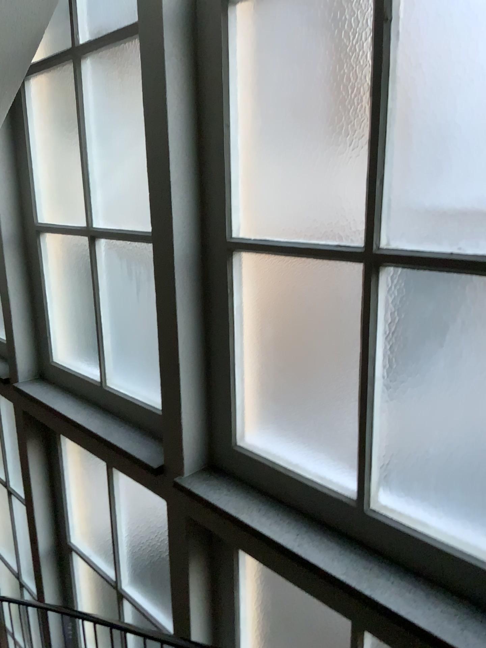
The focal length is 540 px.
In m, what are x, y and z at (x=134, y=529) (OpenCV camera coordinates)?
(-0.62, 1.23, 3.11)

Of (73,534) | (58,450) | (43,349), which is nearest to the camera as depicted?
(43,349)

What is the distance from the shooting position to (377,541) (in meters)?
1.75

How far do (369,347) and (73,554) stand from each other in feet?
10.4

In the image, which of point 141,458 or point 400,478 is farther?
point 141,458

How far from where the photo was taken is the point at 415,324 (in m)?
1.55

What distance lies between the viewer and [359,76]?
153 cm

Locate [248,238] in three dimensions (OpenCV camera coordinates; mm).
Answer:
(23, -295, 2010)

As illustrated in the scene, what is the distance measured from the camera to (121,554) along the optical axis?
10.8 ft

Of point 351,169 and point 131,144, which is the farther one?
point 131,144

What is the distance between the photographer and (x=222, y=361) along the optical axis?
2.20 metres

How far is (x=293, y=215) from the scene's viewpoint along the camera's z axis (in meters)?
1.80

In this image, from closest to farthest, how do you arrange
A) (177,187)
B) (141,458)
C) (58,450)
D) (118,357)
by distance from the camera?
(177,187), (141,458), (118,357), (58,450)

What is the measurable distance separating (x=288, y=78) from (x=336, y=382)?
0.99m

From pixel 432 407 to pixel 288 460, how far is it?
0.69 meters

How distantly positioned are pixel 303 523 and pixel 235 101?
62.8 inches

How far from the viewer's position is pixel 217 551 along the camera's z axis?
2.45 m

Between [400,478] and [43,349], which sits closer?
[400,478]

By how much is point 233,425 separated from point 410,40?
5.02 feet

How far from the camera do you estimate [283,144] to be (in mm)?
1769

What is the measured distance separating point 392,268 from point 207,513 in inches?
50.3

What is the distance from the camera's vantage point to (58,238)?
3389 mm

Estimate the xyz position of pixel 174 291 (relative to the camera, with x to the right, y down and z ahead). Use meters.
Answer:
(-0.26, -0.10, 2.06)
